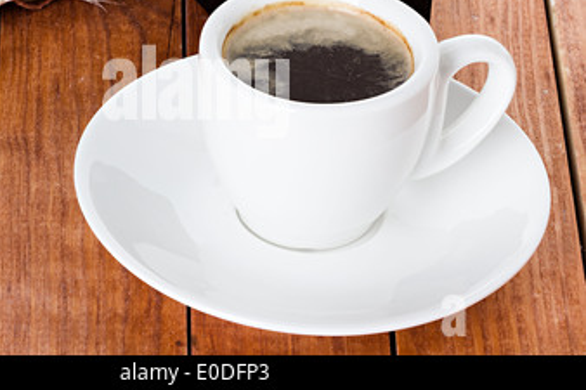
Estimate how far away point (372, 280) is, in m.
0.692
